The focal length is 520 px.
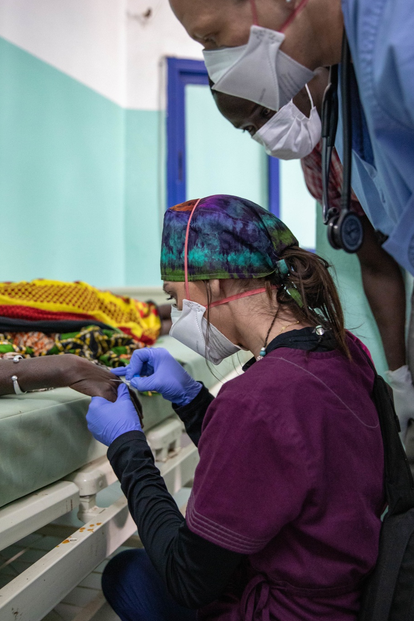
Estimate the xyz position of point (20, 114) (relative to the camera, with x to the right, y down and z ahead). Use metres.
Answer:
(-0.98, -1.03, 2.74)

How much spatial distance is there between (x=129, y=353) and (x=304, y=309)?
93 centimetres

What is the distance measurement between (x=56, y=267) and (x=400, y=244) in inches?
105

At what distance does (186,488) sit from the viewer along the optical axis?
7.08 ft

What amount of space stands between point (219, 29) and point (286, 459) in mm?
619

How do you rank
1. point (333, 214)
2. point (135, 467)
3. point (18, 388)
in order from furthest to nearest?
point (18, 388) > point (135, 467) > point (333, 214)

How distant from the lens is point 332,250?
1753 millimetres

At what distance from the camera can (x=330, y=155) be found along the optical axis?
2.75ft

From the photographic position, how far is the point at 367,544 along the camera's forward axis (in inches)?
30.2

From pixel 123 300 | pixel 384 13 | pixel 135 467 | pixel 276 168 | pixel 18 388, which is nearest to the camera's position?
pixel 384 13

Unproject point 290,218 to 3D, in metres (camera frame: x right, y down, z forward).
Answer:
(0.63, -0.69, 3.91)

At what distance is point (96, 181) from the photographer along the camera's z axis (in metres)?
3.54

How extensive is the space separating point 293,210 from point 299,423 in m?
3.35

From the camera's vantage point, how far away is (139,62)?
3.90m

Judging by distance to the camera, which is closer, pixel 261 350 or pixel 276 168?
pixel 261 350

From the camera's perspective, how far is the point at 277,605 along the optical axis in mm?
771

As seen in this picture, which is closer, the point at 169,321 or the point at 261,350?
the point at 261,350

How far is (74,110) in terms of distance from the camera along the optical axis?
3.26 meters

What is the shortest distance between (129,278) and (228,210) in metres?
3.06

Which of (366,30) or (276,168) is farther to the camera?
(276,168)

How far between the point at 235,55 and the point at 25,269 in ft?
7.61

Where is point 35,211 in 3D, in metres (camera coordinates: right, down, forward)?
(-0.95, -0.55, 2.88)

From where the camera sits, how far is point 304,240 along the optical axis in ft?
12.6
